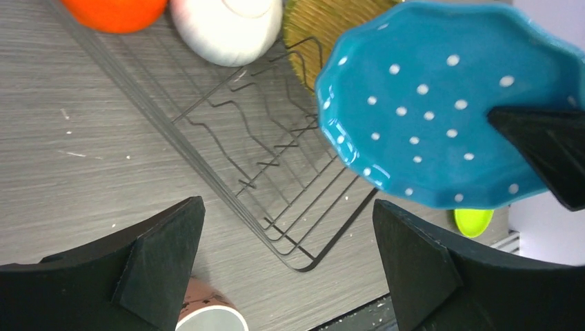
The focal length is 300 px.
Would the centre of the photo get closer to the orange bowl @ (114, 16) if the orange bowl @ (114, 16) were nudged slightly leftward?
no
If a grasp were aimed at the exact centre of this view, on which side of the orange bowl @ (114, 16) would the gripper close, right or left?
right
